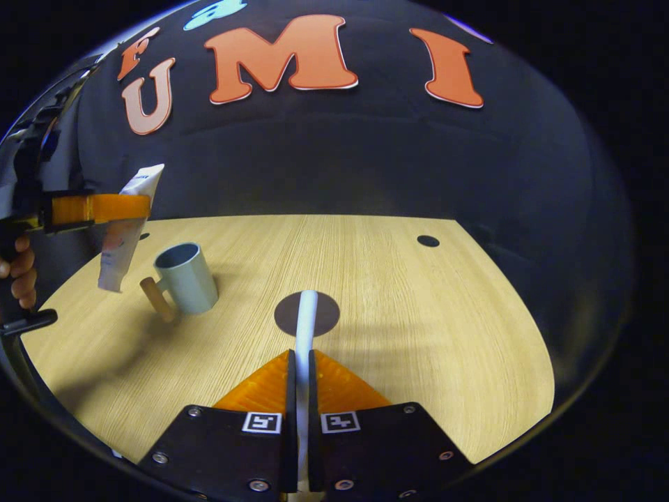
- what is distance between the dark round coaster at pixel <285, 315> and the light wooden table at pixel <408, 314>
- About 172 millimetres
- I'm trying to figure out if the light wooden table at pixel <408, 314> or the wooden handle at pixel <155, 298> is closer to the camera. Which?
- The wooden handle
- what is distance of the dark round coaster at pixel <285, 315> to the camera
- About 289 millimetres
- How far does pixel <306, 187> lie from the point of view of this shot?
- About 555 millimetres
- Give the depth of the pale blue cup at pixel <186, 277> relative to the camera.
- About 242 millimetres
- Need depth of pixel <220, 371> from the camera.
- About 199 millimetres
